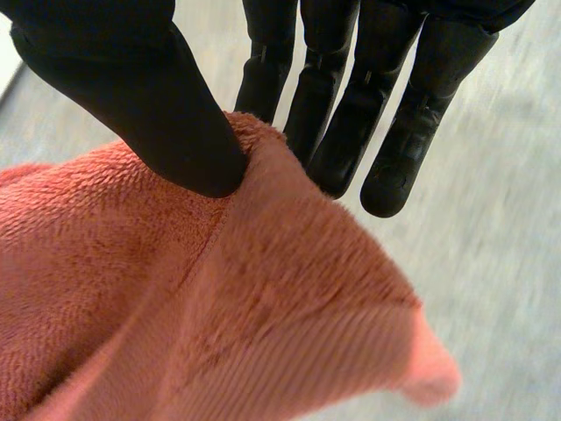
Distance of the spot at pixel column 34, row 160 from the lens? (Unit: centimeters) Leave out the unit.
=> 67.6
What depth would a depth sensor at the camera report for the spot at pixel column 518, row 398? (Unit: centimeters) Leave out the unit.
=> 40.3
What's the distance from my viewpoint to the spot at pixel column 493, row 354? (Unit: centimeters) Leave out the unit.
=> 41.7
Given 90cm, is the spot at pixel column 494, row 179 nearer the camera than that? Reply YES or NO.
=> YES
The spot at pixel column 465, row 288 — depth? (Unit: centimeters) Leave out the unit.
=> 43.5
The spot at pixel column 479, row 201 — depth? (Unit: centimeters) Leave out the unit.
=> 44.6
